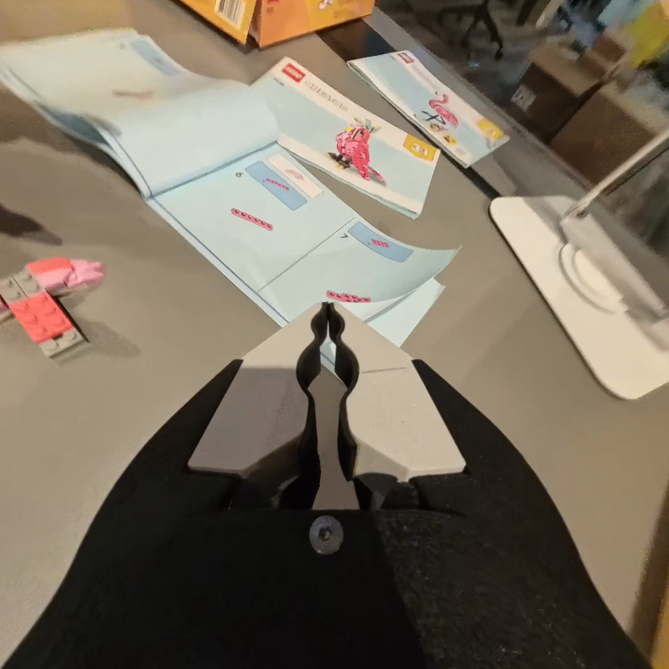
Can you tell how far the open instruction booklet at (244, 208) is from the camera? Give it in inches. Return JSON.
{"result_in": 8.6}

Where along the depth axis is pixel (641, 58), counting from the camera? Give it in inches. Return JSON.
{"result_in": 163.7}

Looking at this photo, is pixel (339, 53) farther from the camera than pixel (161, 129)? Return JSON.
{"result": true}

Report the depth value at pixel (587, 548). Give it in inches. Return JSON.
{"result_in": 7.4}

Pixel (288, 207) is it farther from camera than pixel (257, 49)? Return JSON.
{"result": false}

